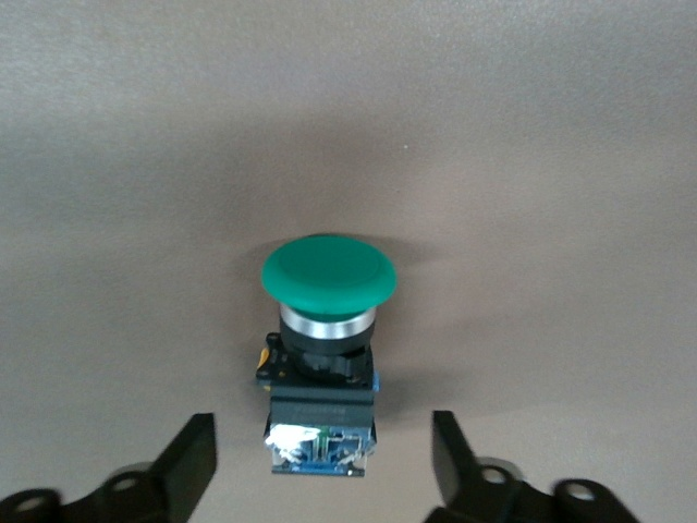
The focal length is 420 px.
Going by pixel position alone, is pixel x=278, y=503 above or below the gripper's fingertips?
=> Below.
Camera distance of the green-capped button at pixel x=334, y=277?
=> 11.8 cm.
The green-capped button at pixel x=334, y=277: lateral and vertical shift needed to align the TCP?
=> Right: 0.6 cm and up: 6.3 cm.
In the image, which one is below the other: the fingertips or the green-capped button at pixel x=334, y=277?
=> The fingertips.
